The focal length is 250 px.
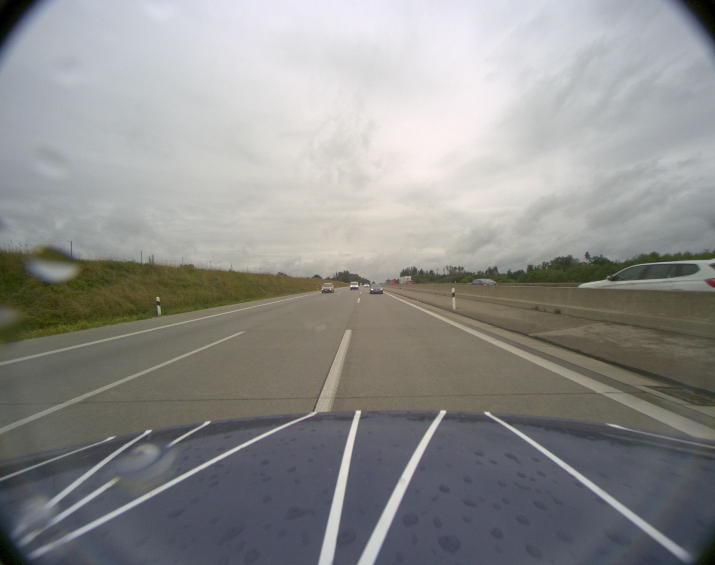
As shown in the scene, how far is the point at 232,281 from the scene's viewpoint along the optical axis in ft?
108

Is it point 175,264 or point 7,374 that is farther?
point 175,264

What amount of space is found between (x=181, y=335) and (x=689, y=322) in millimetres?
13637

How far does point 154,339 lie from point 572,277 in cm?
6981

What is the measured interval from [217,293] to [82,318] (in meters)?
13.3

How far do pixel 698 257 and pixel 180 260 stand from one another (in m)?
65.3

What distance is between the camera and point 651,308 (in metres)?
5.82

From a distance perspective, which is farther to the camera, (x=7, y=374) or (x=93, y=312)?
(x=93, y=312)

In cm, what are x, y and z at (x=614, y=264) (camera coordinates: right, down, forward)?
(4873, -388, 4791)

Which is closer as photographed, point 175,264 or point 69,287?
point 69,287

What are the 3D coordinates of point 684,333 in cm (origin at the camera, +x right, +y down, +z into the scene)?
(665, 98, 513)

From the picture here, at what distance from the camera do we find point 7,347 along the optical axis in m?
7.86

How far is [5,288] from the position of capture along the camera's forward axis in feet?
39.5

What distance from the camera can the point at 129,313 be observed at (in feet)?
50.3

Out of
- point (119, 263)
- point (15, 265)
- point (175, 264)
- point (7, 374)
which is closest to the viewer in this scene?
point (7, 374)

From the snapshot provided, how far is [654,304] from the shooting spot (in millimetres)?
5763

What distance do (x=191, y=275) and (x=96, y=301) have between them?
1219 centimetres

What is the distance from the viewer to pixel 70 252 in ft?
53.4

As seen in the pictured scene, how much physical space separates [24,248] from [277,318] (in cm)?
1567

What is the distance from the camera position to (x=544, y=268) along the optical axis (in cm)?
6623

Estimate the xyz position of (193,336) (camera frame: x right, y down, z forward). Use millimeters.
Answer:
(-5646, 1753, 8575)

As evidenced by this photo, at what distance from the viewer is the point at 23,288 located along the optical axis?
1267cm

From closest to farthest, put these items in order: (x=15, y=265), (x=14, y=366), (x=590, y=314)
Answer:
(x=14, y=366), (x=590, y=314), (x=15, y=265)
